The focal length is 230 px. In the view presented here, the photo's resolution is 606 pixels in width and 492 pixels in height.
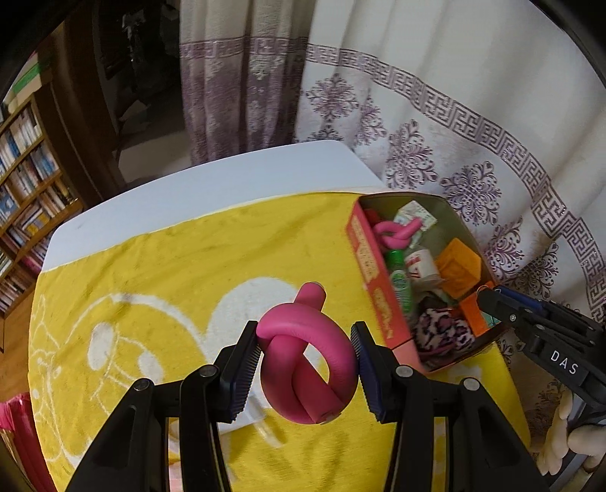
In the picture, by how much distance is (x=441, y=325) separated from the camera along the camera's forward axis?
0.227 metres

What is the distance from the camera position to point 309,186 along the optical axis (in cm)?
40.0

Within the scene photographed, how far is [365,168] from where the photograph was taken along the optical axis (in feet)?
1.471

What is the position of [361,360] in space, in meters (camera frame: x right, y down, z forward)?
(0.023, 0.039, 0.091)

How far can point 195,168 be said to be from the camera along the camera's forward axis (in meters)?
0.424

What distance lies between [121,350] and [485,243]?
600mm

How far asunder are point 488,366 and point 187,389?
14.17 inches

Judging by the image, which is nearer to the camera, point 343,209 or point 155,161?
point 343,209

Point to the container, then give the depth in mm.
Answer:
[373,288], 276 mm

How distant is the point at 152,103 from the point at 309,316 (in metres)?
3.470

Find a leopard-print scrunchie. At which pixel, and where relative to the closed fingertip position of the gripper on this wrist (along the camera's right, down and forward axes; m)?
(441,329), offset (0.153, 0.037, 0.095)

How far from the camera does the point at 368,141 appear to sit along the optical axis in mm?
429

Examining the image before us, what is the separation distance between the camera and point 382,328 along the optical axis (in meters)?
0.260

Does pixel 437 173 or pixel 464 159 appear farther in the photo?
pixel 437 173

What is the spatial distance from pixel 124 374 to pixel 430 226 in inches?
18.25

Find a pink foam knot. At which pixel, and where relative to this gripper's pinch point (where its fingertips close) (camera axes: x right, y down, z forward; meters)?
[307,363], offset (0.000, 0.009, -0.031)

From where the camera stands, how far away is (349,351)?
0.306 feet

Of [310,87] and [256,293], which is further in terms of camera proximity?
[310,87]

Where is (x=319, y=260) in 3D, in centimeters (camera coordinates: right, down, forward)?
(1.7, -0.8, 31.3)

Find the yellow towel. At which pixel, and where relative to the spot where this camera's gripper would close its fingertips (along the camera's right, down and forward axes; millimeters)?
(189,273), offset (-158, -26, 157)

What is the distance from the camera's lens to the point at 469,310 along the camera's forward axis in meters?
0.234
